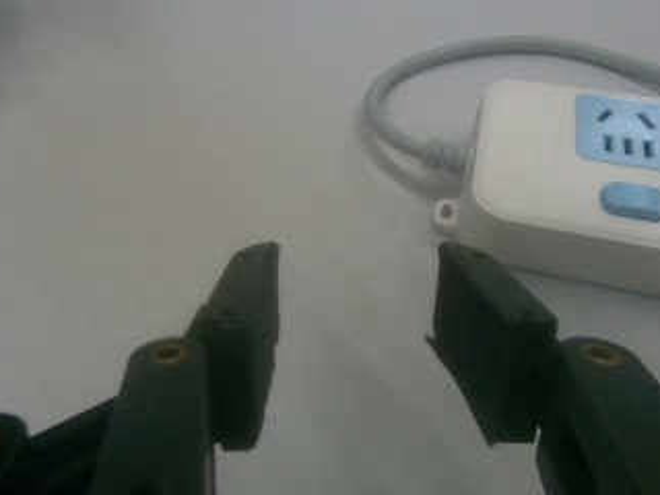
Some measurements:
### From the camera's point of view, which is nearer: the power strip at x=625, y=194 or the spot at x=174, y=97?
The power strip at x=625, y=194

